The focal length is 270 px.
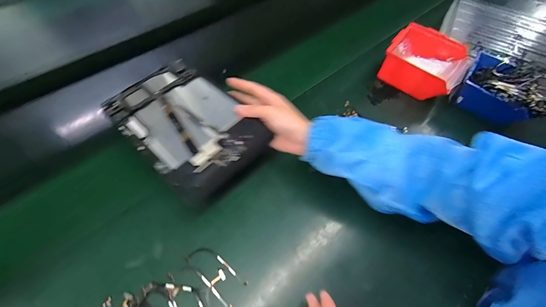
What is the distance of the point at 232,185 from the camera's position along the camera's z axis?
396 millimetres

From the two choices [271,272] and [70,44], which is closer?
[271,272]

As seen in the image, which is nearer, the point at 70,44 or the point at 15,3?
the point at 15,3

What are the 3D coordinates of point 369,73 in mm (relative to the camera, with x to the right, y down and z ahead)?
(192, -160, 546)

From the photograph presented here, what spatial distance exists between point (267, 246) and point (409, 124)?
0.36 m

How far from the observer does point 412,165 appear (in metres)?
0.33

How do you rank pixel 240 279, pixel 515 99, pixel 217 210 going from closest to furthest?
1. pixel 240 279
2. pixel 217 210
3. pixel 515 99

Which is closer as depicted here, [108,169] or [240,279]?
[240,279]

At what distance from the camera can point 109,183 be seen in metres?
0.40

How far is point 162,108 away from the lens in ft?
1.36

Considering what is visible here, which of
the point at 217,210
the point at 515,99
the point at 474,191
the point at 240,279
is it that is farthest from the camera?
the point at 515,99

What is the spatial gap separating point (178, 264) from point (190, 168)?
12.4 cm

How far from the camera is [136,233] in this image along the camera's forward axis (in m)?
0.37

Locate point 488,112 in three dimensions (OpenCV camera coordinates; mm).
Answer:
(374, -72, 477)

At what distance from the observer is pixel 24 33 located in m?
0.70

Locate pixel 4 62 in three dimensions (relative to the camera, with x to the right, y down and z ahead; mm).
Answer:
(-678, -230, 693)

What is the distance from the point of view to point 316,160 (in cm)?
36.7

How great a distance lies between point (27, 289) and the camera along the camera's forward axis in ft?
1.06

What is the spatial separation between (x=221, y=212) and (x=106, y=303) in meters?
0.17

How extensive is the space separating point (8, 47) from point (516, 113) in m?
1.10

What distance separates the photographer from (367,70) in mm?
549

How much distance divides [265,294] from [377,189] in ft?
0.62

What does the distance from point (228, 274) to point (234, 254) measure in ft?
0.08
